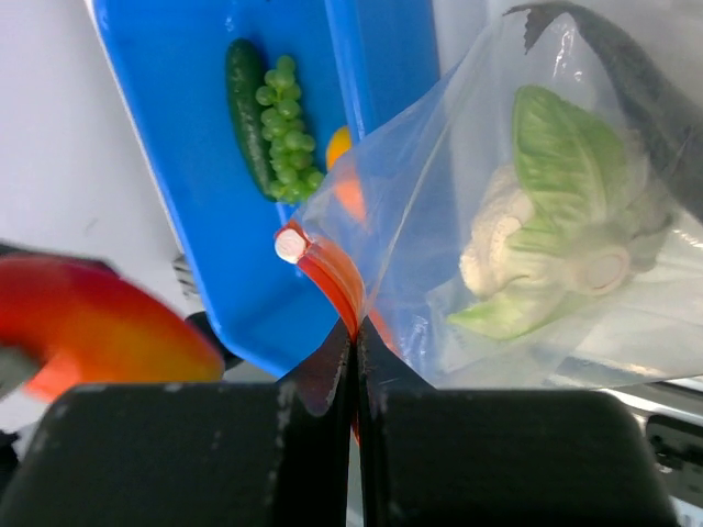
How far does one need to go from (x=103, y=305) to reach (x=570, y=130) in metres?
0.244

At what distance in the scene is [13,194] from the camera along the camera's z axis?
2.193ft

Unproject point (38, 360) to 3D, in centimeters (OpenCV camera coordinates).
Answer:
(-11.8, 3.5, 15.8)

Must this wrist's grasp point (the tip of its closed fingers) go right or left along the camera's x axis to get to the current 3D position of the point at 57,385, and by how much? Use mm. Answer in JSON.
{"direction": "left", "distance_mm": 112}

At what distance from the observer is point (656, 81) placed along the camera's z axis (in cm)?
23.4

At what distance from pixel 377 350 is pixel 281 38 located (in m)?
0.355

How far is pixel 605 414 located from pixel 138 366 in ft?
0.574

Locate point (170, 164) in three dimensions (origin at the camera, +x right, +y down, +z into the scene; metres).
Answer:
(-0.172, -0.095, 0.396)

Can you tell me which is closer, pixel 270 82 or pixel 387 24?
pixel 387 24

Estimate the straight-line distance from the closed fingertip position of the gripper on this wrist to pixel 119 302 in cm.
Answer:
10.7

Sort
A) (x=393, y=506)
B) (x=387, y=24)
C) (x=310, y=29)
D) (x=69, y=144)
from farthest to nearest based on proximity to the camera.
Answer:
(x=69, y=144) → (x=310, y=29) → (x=387, y=24) → (x=393, y=506)

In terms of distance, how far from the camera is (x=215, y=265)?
17.93 inches

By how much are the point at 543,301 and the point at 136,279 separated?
78.6 cm

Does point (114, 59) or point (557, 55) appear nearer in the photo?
point (557, 55)

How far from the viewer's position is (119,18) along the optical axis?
0.348 meters

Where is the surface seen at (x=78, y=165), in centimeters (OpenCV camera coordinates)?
(-47.5, -17.2, 72.5)

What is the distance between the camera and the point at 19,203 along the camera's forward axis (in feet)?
2.214

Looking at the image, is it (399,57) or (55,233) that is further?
(55,233)

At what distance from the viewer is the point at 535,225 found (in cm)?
24.0

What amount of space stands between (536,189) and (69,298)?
0.232 metres

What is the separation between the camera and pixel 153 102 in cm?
37.6

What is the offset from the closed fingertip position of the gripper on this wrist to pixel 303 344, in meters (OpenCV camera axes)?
(-0.056, 0.067, 0.312)

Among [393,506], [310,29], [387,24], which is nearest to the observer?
[393,506]

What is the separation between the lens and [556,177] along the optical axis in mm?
231

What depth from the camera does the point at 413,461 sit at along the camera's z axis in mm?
31

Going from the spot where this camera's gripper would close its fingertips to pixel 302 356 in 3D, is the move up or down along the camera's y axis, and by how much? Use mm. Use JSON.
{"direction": "down", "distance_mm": 77}

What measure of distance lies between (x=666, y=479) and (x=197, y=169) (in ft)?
1.555
